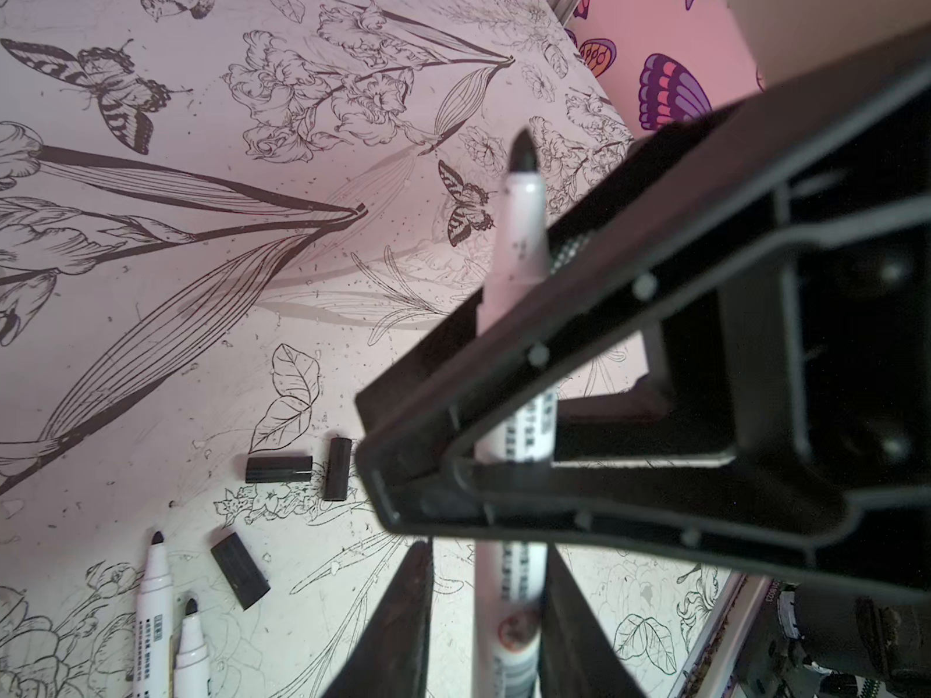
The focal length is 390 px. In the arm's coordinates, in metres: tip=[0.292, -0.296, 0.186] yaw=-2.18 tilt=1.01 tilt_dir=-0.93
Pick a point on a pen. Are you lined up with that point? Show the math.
Pen: at (510, 575)
Going straight down, the gripper lands at: (478, 567)
Error right in the picture ≈ -0.004 m
Error up in the picture ≈ -0.001 m
Picture right, in the arm's axes = (cos(yaw), sin(yaw)) = (cos(-2.18), sin(-2.18)) = (-0.572, -0.820)
Picture up, in the arm's axes = (-sin(yaw), cos(yaw)) = (0.820, -0.572)
Move = error right × picture right + error up × picture up = -0.004 × (-0.572, -0.820) + (-0.001) × (0.820, -0.572) = (0.001, 0.004) m
New position = tip + move = (0.292, -0.296) + (0.001, 0.004) = (0.293, -0.292) m
Length of the move = √(0.001² + 0.004²) = 0.004 m
Lined up (within 0.02 m)? 0.004 < 0.02, so yes
